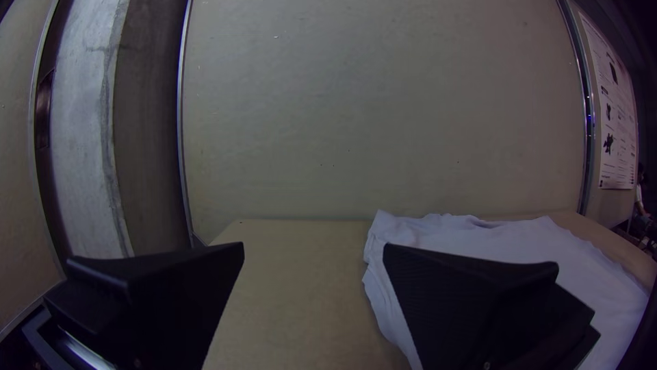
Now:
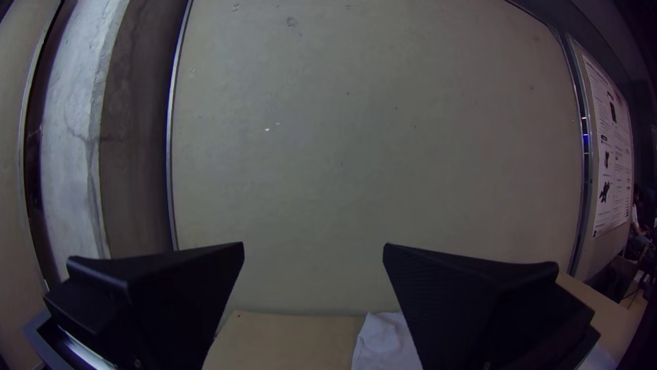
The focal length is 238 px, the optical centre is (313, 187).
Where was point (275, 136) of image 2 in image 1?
[282, 42]
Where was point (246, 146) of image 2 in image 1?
[255, 52]
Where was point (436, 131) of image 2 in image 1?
[432, 42]
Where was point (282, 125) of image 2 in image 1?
[289, 33]
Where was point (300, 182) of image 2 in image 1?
[305, 80]
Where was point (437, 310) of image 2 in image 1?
on the gripper
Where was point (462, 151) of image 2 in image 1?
[459, 61]
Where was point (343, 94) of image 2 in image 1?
[344, 9]
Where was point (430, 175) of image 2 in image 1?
[429, 79]
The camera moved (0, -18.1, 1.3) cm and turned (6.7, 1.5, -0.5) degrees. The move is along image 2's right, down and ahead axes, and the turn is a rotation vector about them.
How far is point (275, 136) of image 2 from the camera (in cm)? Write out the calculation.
In image 1: (282, 42)
Lens distortion: too large to triangulate
Estimated depth ≈ 52.3 cm
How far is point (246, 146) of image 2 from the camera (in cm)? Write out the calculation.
In image 1: (255, 52)
Lens distortion: too large to triangulate
Estimated depth ≈ 52.6 cm
